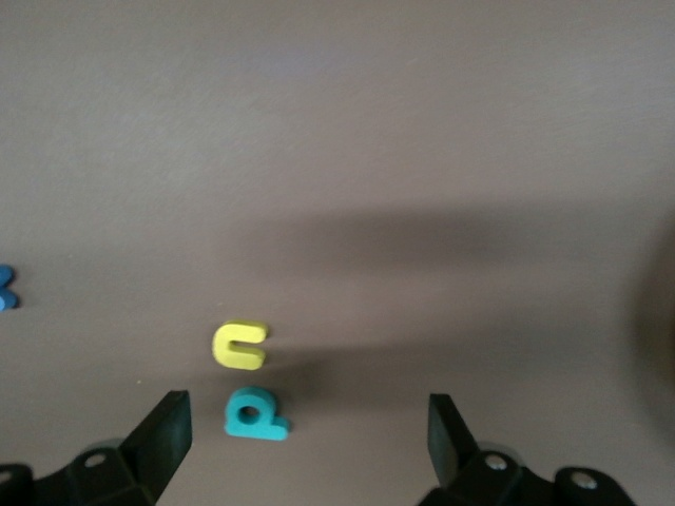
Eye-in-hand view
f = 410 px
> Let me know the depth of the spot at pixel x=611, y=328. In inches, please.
8.3
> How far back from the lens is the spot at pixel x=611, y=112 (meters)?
0.193
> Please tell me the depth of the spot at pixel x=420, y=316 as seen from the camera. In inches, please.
8.2
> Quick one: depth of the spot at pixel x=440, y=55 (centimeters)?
18.7
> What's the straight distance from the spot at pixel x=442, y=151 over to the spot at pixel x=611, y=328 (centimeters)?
12.9
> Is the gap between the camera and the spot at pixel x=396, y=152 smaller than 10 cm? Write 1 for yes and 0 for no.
0
